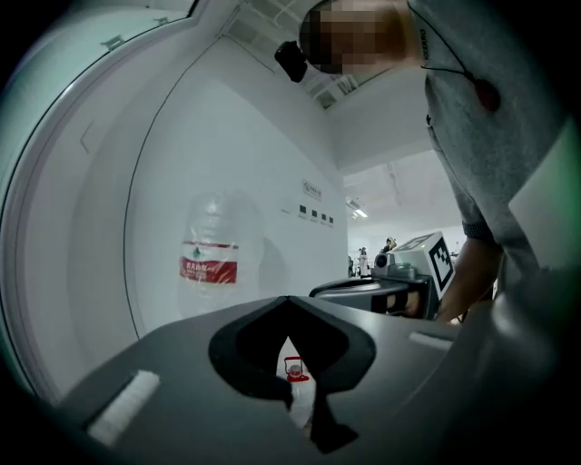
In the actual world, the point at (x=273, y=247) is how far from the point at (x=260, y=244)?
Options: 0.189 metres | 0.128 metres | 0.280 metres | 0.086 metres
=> 0.280 metres
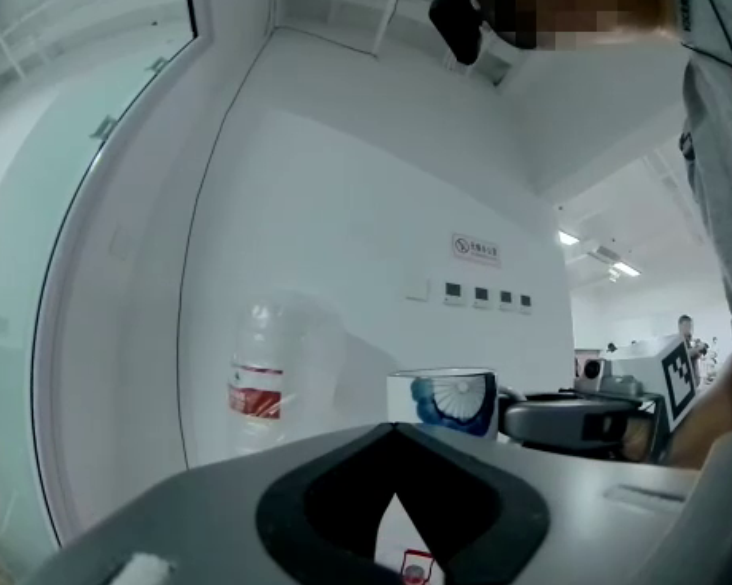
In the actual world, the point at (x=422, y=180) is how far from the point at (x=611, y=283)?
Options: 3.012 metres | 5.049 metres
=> 5.049 metres
